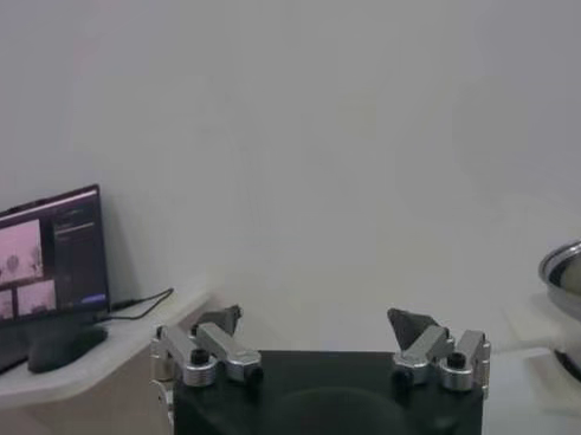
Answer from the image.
Operator: Is the point at (307, 192) nearer the camera than the point at (580, 276), or is it the reverse?
Robot: point at (580, 276)
Operator: Work out how far the point at (451, 274) is from the point at (453, 192). In inches, please.
Robot: 5.5
Operator: How far away does the point at (281, 200) sit from the point where this was shot in inches?
Robot: 27.9
Operator: Is the point at (453, 192) further back in the scene than the point at (36, 76)? True or false?
Robot: false
Operator: Estimate the camera's range to the point at (451, 274). In inches, please.
Robot: 25.7
Operator: From the point at (307, 192), how far is the point at (580, 276) in inches?
Robot: 16.6
Operator: What's the depth to the point at (161, 59) in inches?
Robot: 29.2
